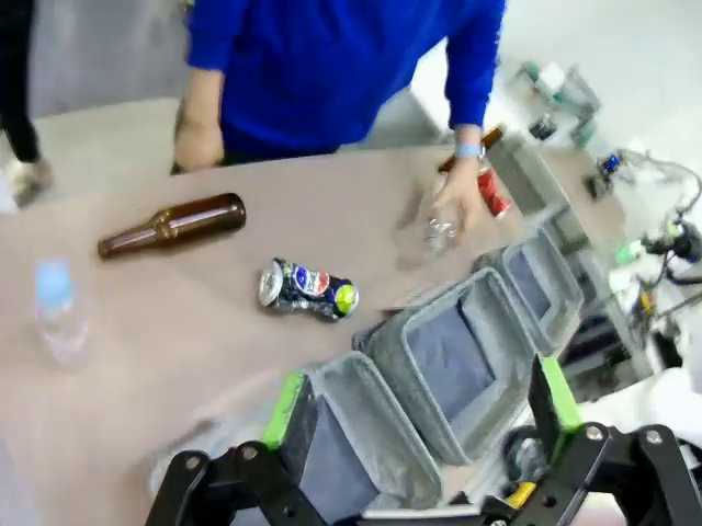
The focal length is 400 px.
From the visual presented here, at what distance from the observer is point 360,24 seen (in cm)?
50.1

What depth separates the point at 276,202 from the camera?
602 mm

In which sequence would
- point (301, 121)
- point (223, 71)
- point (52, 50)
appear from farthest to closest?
point (52, 50), point (301, 121), point (223, 71)

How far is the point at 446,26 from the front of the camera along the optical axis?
56.6 cm

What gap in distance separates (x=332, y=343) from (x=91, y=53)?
1.974 meters

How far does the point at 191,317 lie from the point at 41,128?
1546 mm

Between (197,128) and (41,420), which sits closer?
(41,420)

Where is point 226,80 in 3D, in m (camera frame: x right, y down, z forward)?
(-0.208, -0.315, 0.590)

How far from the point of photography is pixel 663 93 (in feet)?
7.008

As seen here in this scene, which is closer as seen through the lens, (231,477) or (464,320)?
(231,477)

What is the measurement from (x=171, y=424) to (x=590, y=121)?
295.7 centimetres

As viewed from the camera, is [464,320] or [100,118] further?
[100,118]

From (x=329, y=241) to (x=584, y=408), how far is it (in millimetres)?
754

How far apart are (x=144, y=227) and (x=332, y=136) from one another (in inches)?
16.16

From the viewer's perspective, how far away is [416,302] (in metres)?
0.586

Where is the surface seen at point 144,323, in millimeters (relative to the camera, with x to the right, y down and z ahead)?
(-239, 63, 414)

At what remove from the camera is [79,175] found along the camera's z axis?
1305mm

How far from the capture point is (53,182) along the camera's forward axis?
1.227 m

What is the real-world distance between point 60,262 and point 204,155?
293 mm

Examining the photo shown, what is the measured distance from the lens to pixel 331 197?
67.1 centimetres

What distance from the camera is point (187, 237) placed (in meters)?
0.457

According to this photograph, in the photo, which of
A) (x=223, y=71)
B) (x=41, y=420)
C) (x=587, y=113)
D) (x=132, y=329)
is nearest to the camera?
(x=41, y=420)

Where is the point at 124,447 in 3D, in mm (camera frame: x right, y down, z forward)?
(-239, 188, 342)
